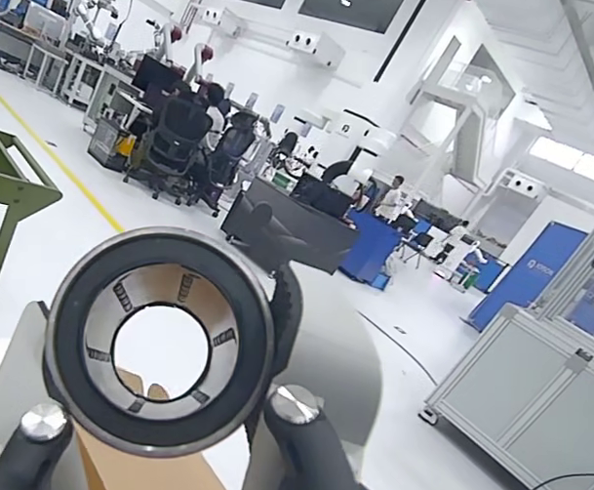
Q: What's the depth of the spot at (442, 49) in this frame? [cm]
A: 685.3cm.
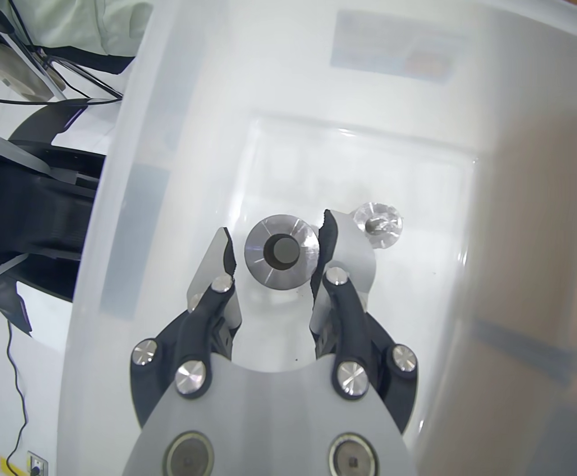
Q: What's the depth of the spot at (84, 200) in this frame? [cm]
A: 45.3cm.
